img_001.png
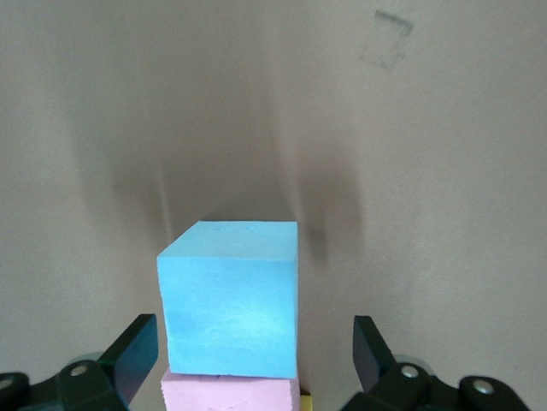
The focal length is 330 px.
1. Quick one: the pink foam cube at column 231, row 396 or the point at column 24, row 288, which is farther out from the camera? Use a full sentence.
Seen from the camera, of the point at column 24, row 288 and the pink foam cube at column 231, row 396 the further one is the point at column 24, row 288.
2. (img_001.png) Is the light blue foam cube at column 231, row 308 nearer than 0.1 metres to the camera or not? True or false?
false
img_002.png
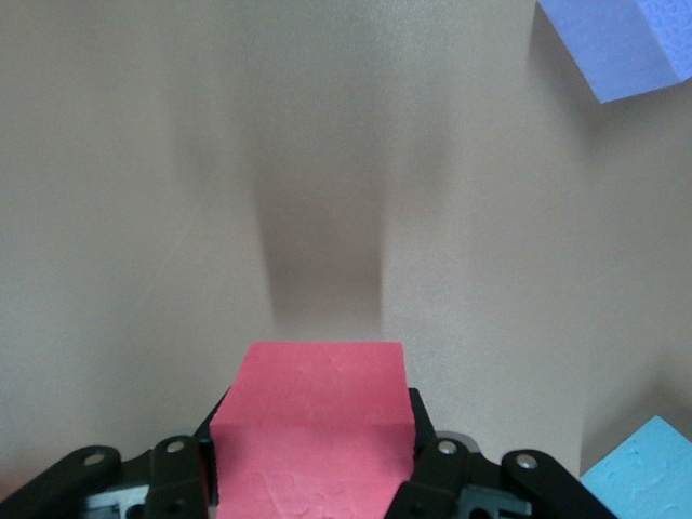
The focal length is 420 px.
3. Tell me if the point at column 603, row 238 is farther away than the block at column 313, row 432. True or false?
true
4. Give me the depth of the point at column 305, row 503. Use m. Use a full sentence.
The camera is separated from the point at column 305, row 503 by 0.127 metres.
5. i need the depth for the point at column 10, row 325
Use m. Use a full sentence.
The point at column 10, row 325 lies at roughly 0.266 metres from the camera.
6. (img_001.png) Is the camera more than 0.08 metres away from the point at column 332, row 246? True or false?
true
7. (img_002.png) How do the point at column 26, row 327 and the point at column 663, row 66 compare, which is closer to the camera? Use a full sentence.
Weighing the point at column 26, row 327 against the point at column 663, row 66 for camera distance, the nearer is the point at column 663, row 66.
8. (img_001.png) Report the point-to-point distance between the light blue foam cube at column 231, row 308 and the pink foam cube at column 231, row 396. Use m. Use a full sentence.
The distance from the light blue foam cube at column 231, row 308 to the pink foam cube at column 231, row 396 is 0.046 metres.
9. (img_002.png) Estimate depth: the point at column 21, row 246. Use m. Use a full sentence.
Measured from the camera, the point at column 21, row 246 is 0.252 metres away.
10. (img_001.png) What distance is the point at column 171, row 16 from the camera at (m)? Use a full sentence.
The photo places the point at column 171, row 16 at a depth of 0.179 metres.
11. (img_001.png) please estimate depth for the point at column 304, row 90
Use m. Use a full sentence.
The point at column 304, row 90 sits 0.178 metres from the camera.
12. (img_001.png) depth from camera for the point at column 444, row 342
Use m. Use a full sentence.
The distance between the lens and the point at column 444, row 342 is 0.197 metres.
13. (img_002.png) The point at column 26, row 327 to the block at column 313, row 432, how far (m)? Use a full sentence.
The real-world distance between the point at column 26, row 327 and the block at column 313, row 432 is approximately 0.243 metres.
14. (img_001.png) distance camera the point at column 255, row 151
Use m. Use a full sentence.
The point at column 255, row 151 has a depth from the camera of 0.189 metres.
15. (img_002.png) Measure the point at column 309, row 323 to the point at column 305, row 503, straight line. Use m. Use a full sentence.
The actual distance between the point at column 309, row 323 and the point at column 305, row 503 is close to 0.129 metres.
